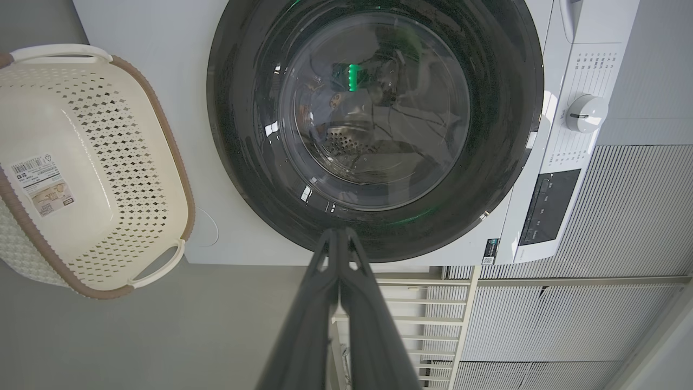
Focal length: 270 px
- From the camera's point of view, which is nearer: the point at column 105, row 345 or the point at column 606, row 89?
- the point at column 606, row 89
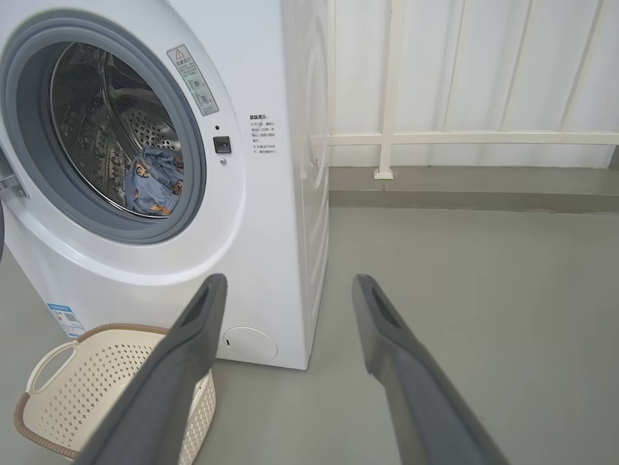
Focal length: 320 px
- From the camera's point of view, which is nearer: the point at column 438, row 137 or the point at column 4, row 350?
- the point at column 4, row 350
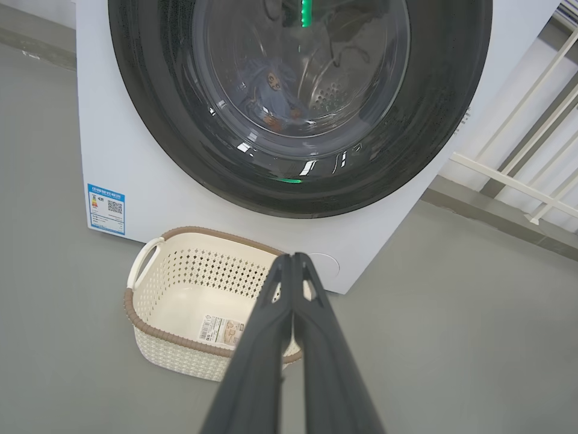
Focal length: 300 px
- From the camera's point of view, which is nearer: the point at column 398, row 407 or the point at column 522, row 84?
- the point at column 398, row 407
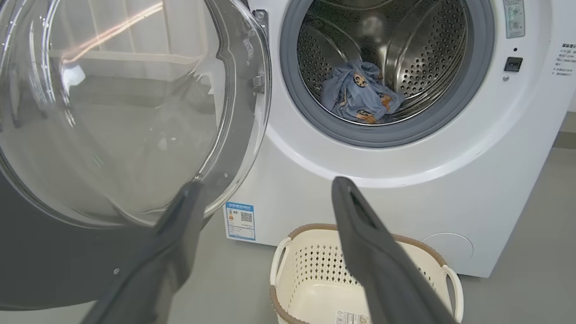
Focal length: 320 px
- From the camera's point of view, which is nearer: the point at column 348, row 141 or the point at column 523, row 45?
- the point at column 523, row 45
